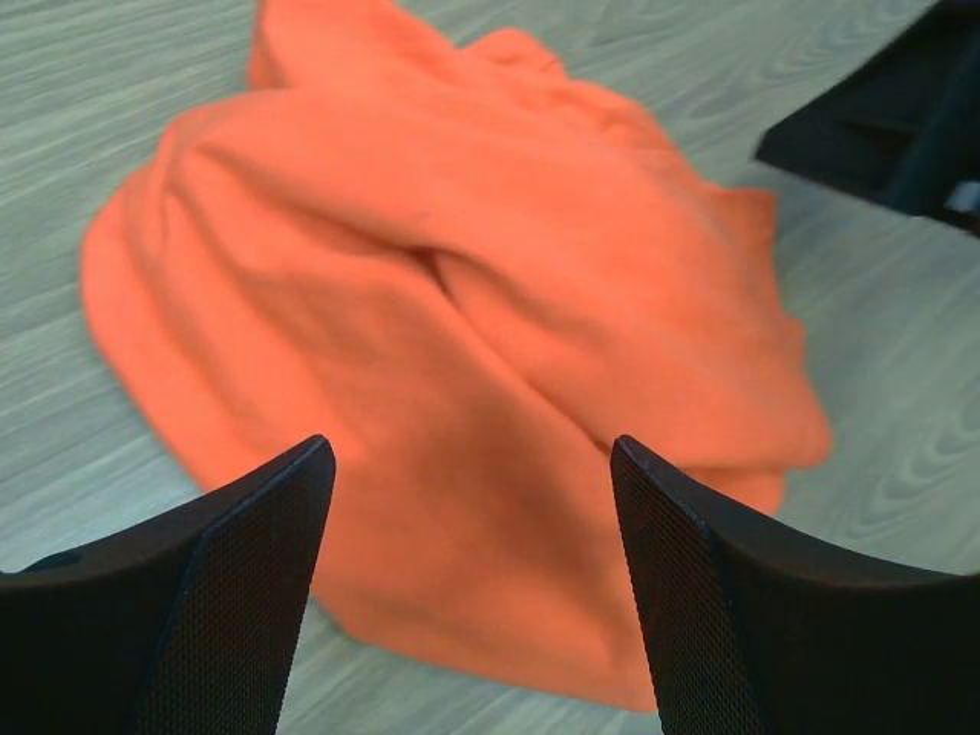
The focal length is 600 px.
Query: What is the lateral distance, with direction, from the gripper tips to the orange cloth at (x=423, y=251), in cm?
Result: left by 1.6 centimeters
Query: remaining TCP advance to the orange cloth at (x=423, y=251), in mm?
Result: ~70 millimeters
